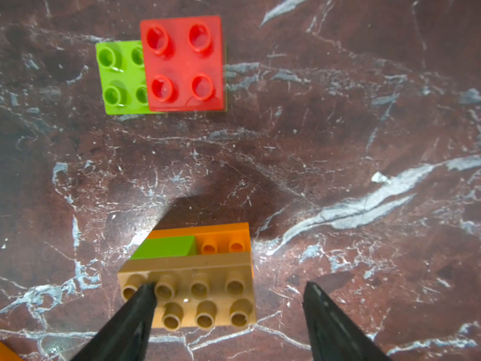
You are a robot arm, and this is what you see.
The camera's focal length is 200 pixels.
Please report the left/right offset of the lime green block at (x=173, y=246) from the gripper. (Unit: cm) 3.0 left
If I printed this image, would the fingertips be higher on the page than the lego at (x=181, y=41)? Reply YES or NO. NO.
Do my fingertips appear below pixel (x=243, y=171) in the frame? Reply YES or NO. YES.
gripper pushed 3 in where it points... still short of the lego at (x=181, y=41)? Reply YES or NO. NO.
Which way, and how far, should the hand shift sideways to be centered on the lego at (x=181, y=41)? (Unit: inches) 0.7 left
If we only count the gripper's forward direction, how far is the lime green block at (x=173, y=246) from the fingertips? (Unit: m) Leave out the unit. 0.020
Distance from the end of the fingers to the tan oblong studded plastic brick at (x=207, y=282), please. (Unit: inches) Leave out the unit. 0.5
